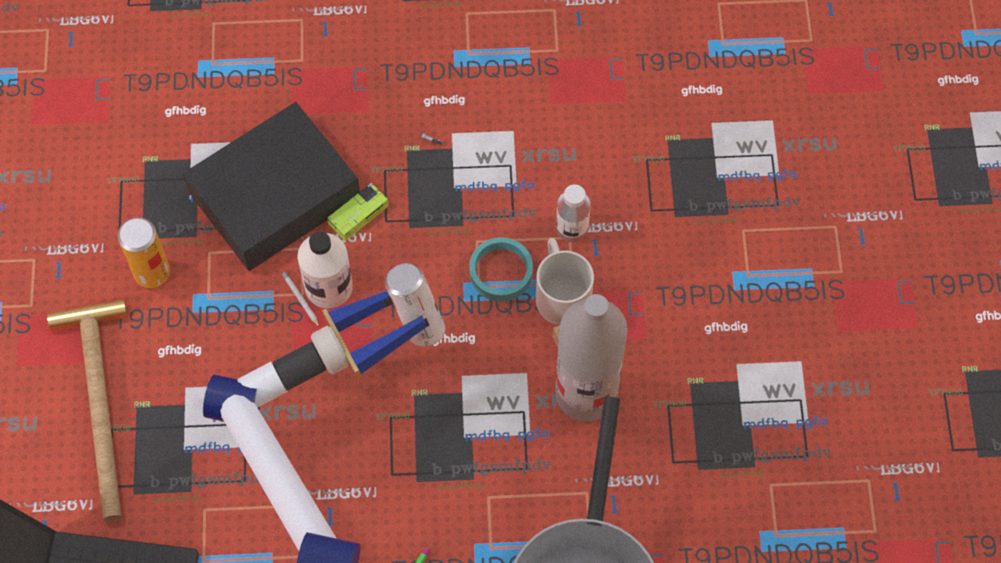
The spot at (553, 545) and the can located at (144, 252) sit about 0.70 meters from each other.
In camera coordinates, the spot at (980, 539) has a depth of 2.62 meters.
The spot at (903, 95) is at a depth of 2.91 meters.
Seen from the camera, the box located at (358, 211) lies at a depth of 2.80 meters.
